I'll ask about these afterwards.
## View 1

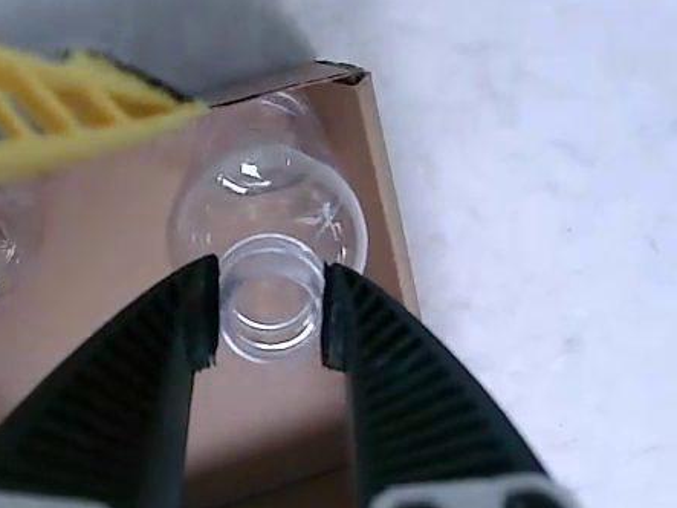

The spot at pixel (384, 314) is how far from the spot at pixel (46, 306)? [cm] approx. 14.2 centimeters
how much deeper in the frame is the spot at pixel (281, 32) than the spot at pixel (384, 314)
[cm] approx. 9.2 centimeters
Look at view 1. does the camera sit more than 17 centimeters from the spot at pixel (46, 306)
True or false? true
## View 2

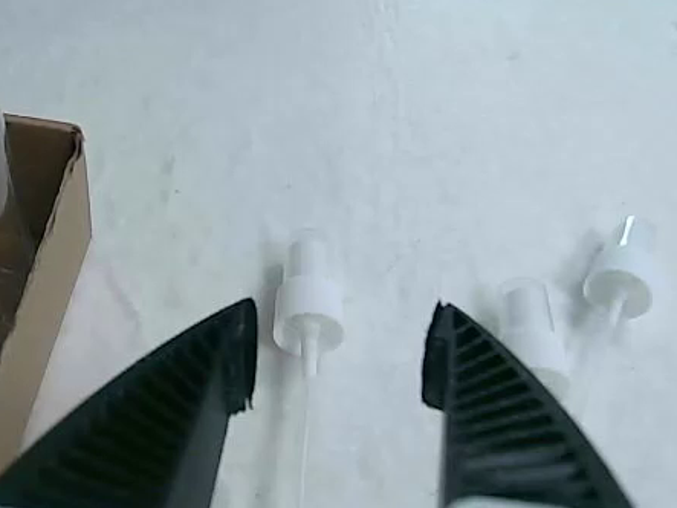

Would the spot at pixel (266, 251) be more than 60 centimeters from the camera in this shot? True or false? false
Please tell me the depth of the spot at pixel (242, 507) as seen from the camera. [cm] approx. 23.4 centimeters
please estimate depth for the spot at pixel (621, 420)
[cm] approx. 27.4 centimeters
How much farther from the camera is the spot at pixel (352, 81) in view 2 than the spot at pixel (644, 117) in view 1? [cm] 12.6 centimeters
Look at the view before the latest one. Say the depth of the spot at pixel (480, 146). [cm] approx. 23.8 centimeters
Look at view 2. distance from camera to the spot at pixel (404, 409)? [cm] approx. 26.7 centimeters
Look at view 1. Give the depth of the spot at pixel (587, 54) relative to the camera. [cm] approx. 23.7 centimeters
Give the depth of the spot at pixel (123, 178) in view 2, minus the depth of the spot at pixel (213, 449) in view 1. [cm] 5.6 centimeters
